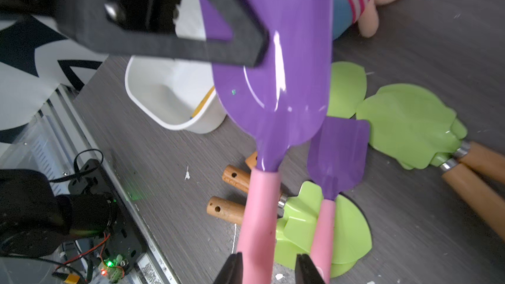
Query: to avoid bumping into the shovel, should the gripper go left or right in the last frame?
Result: left
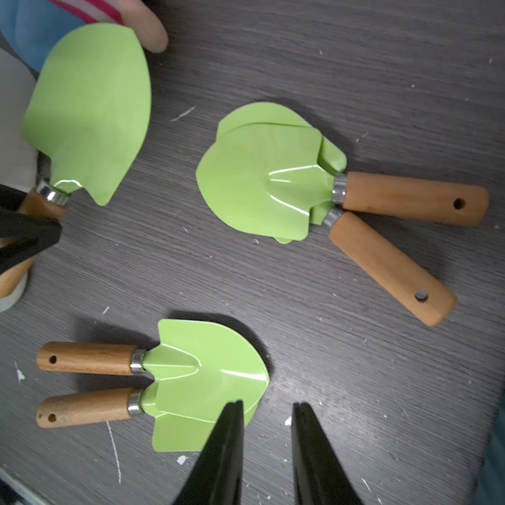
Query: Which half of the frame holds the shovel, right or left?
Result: left
